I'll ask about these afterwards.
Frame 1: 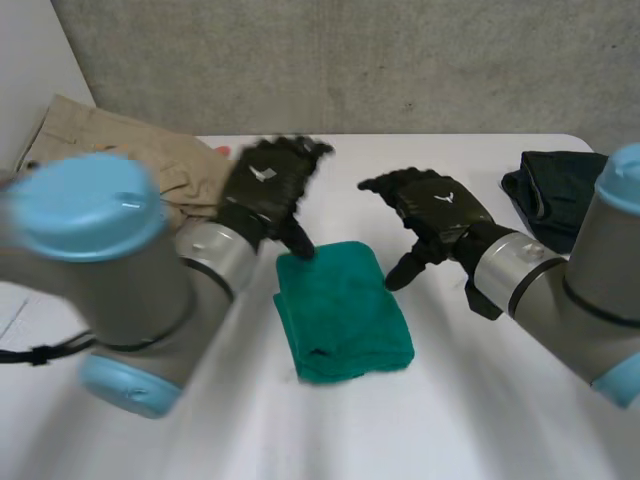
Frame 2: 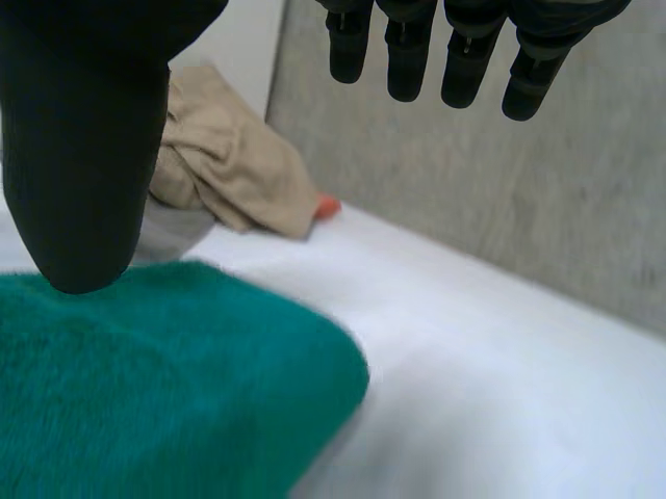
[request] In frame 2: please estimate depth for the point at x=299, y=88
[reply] 888 millimetres.
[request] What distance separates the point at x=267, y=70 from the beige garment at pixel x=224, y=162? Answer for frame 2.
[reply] 473 millimetres.
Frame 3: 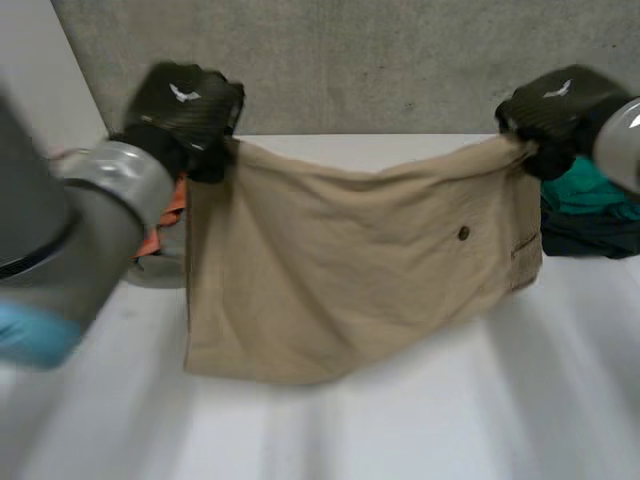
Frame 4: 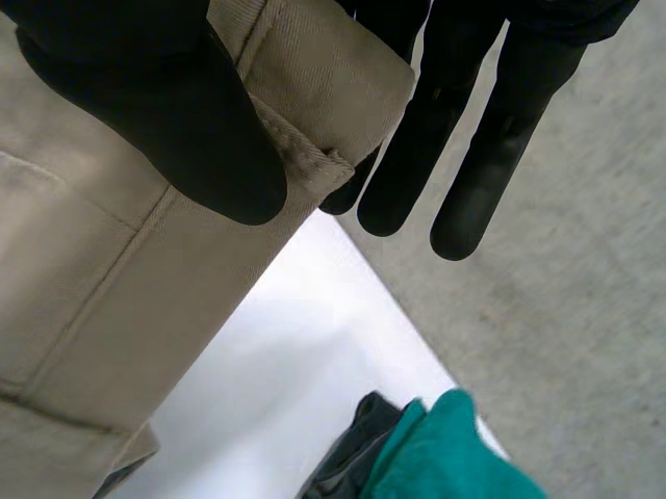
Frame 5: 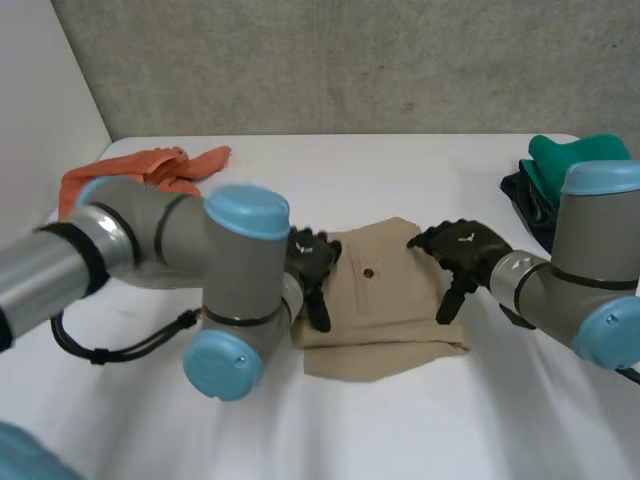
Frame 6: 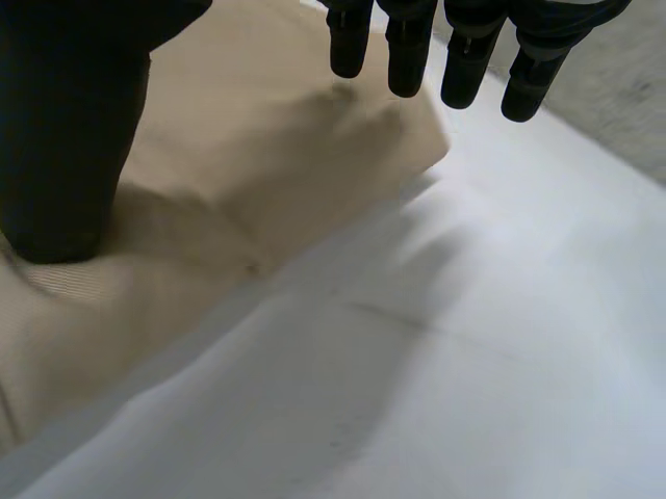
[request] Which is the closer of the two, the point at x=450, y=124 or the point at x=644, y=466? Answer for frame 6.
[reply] The point at x=644, y=466.
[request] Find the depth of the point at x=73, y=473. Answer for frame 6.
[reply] 100 millimetres.
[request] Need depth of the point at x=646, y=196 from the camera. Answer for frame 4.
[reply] 514 millimetres.
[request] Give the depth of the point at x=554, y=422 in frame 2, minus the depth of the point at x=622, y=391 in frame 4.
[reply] -255 millimetres.
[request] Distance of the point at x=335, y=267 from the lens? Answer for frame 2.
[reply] 501 millimetres.
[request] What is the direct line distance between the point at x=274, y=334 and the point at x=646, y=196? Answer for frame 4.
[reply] 492 millimetres.
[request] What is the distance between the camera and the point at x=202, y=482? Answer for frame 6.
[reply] 107 millimetres.
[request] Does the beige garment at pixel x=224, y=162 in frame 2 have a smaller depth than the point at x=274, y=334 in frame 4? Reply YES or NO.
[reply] NO.
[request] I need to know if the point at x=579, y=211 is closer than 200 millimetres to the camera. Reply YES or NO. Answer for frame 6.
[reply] NO.
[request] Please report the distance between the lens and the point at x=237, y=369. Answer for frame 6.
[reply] 132 millimetres.
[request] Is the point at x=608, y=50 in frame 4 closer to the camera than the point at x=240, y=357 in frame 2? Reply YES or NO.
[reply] NO.
